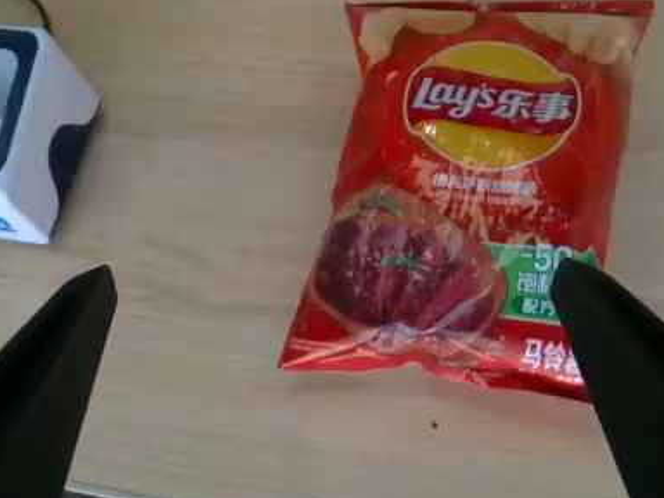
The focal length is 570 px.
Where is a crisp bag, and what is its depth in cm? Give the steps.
Pixel: (488, 135)
Edges: (341, 162), (608, 208)
Apparent size = √((608 - 341)² + (208 - 162)²) = 271 px
Physical size ≈ 13.5 cm
Distance = focal length · physical size / apparent size = 570 · 13.5 / 271 = 28.4 cm
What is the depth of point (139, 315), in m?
0.35
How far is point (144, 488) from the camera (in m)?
0.33
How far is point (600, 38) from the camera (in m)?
0.29
